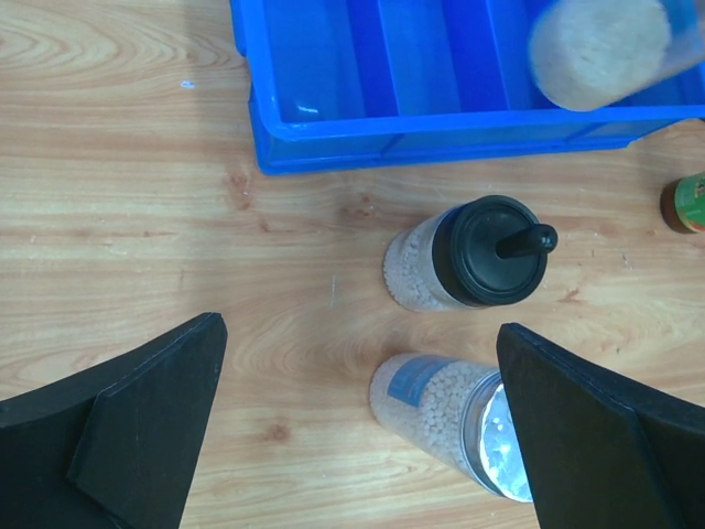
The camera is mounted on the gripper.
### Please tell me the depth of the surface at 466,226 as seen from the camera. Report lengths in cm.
25.3 cm.

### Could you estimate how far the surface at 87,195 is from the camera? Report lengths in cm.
30.5 cm.

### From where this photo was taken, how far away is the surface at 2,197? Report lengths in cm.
29.2 cm.

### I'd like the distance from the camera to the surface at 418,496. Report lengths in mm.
342 mm.

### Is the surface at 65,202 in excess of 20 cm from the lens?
Yep.

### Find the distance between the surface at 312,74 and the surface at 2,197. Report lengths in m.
0.219 m.

